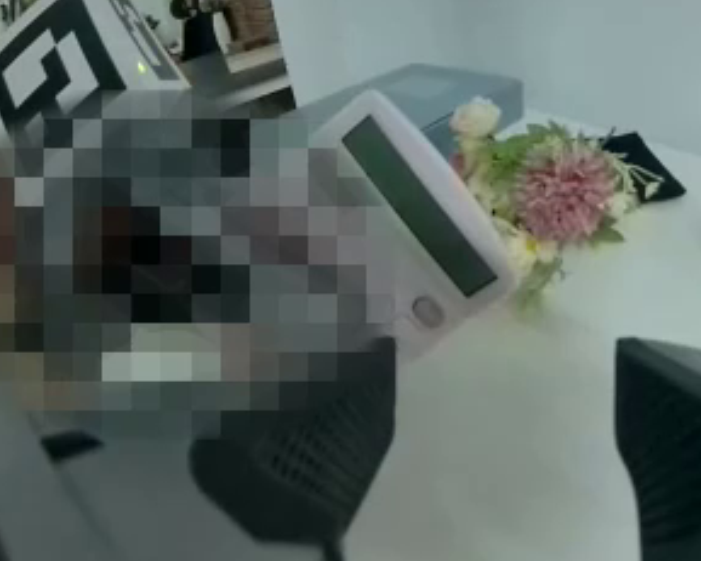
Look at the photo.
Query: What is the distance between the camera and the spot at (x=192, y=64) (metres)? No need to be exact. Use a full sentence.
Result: The distance from the camera to the spot at (x=192, y=64) is 1.73 metres.
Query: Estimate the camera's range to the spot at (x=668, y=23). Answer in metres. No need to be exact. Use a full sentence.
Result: In this image, the depth of the spot at (x=668, y=23) is roughly 0.23 metres.
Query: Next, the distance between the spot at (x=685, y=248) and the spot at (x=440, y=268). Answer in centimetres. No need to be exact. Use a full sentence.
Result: The straight-line distance between the spot at (x=685, y=248) and the spot at (x=440, y=268) is 23 centimetres.
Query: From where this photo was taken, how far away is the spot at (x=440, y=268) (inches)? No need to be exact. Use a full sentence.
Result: The distance from the camera to the spot at (x=440, y=268) is 7 inches.
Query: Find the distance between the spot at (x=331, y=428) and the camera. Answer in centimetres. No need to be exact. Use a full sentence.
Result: The depth of the spot at (x=331, y=428) is 8 centimetres.
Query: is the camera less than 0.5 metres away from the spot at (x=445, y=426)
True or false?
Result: True.
